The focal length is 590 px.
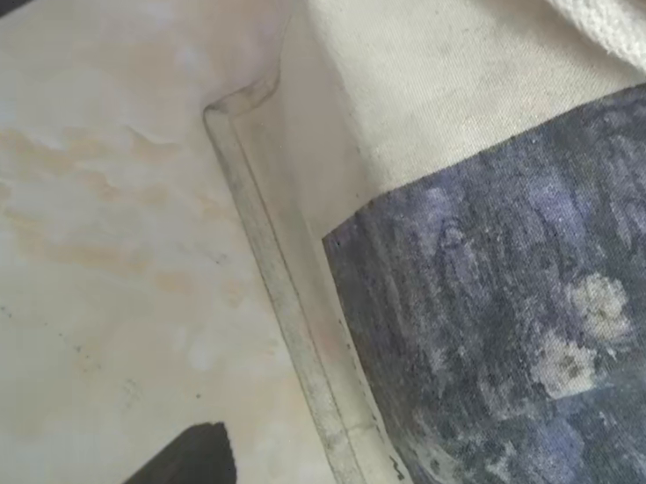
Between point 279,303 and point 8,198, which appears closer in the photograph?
point 8,198

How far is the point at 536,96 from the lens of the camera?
0.177m

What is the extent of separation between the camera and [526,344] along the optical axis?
0.641ft

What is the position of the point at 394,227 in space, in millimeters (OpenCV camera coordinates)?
(26, -5, 217)

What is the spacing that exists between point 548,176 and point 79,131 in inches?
9.31

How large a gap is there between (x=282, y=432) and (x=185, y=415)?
4.4cm

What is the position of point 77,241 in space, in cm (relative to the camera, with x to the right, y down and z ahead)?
(-10.3, -0.4, 31.4)

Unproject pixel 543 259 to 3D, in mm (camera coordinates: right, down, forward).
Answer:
(72, 6, 187)

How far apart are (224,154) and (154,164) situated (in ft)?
0.112

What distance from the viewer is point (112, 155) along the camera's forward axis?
32.8 cm

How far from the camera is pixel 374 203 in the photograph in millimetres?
221

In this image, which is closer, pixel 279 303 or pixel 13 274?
pixel 13 274

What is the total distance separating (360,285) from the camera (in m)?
0.245

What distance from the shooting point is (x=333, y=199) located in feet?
0.844

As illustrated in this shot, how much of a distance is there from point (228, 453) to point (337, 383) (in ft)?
0.746

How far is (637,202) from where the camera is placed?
0.166m

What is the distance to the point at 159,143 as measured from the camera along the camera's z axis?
13.31 inches

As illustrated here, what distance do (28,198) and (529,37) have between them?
237 mm

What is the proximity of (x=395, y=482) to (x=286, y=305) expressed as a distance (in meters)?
0.102

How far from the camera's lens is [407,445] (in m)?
0.247
